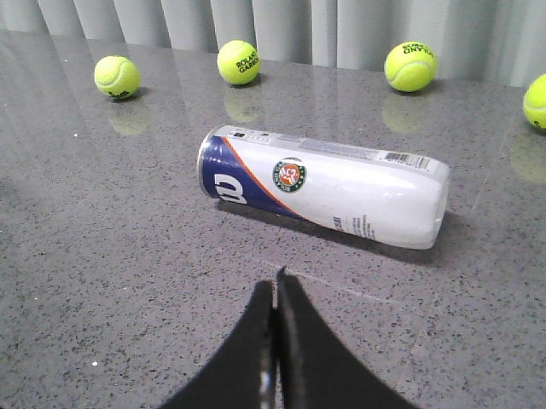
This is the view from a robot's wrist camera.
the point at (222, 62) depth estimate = 25.8 in.
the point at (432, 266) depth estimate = 12.8 in.
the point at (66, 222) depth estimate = 16.3 in.
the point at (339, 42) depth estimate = 27.2 in.
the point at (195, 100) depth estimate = 25.9 in.
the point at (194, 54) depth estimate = 34.0 in.
